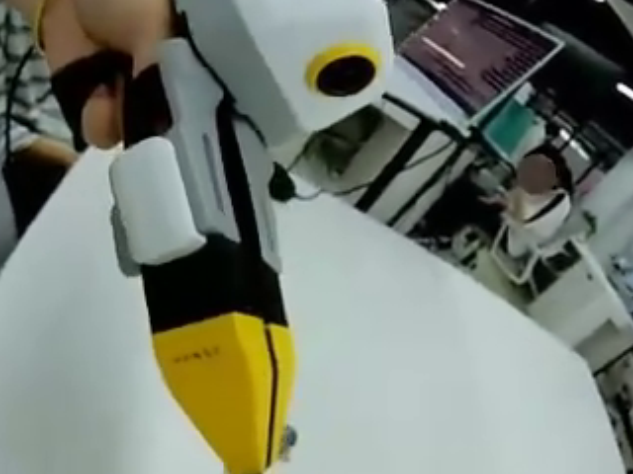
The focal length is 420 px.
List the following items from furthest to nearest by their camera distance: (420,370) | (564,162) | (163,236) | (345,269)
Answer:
(564,162) → (345,269) → (420,370) → (163,236)

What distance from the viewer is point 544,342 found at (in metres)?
0.790

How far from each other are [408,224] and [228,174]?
2307 mm

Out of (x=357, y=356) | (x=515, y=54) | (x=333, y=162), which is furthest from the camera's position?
(x=333, y=162)

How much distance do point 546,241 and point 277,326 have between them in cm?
241.4

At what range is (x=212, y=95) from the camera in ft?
0.431

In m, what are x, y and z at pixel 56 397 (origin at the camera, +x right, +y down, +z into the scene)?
(-0.149, 0.091, 0.196)

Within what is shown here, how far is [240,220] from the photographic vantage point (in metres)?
0.153

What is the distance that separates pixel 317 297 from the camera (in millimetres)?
414

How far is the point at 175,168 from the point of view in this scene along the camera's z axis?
100 mm

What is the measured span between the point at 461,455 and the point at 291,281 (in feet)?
0.840

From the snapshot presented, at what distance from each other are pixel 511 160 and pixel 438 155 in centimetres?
40.0

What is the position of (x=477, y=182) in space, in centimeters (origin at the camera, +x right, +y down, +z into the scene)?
(98.9, -35.1, 242.8)

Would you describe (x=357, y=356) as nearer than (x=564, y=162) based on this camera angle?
Yes

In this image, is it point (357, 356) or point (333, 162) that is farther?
point (333, 162)

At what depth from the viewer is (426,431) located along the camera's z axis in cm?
37.0

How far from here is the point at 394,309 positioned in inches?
19.16

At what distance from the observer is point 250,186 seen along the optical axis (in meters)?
0.157

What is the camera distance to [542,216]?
2015 mm

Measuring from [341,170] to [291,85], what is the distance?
2547mm

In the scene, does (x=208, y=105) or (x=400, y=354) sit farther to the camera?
(x=400, y=354)

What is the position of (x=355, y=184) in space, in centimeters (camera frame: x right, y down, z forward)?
(22.4, -30.1, 239.1)

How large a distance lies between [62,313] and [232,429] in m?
0.203
